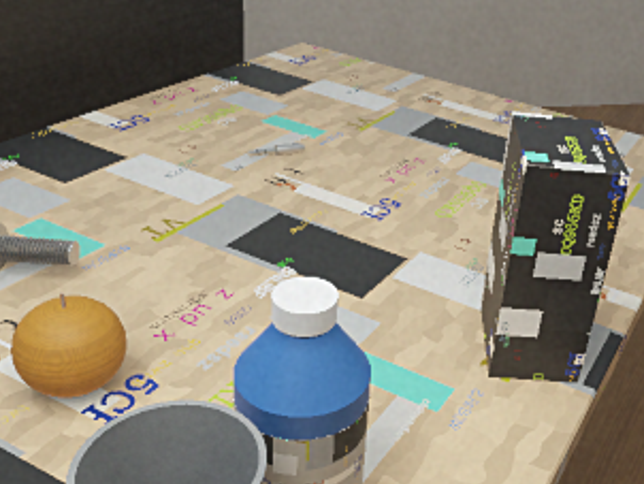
Operator: Length of the straight line joining the bottle at (306, 423) and the bolt at (1, 248)?
A: 24.6 centimetres
B: 36.0 centimetres
Robot: B
Operator: Can you tell how far the bolt at (1, 248) is from the camera?
A: 114.5 centimetres
B: 62.7 centimetres
Robot: B
Operator: Distance of the point at (512, 359) from the lens?
A: 52.5 centimetres
B: 34.8 centimetres
C: 79.4 centimetres
D: 119.9 centimetres
Robot: A
Operator: Based on this photo, what's the distance between the point at (342, 389) and the point at (512, 359)?
A: 10.3 centimetres
B: 20.3 centimetres
C: 5.3 centimetres
D: 39.9 centimetres
Robot: B
Operator: The point at (107, 359) closer than the bottle at (306, 423)?
A: No
B: Yes
Robot: A
